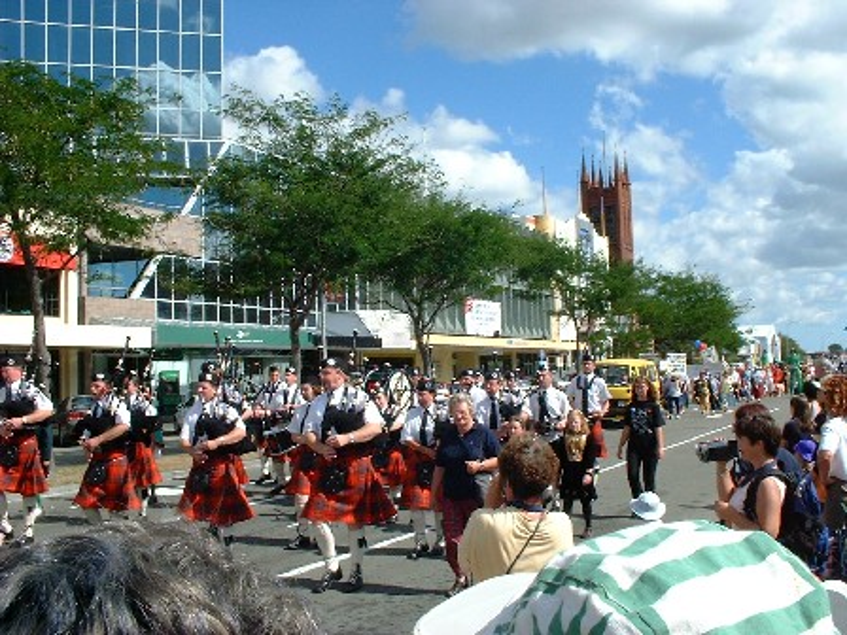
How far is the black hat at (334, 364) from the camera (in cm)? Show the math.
Edge pixels: (321, 363), (347, 366)
Actual size ≈ 22.9 cm
Size in pixels = √((347 - 321)² + (366 - 363)²) = 26 px
Focal length ≈ 1070 px
Depth = focal length · actual size / size in pixels = 1070 · 22.9 / 26 = 942.4 cm
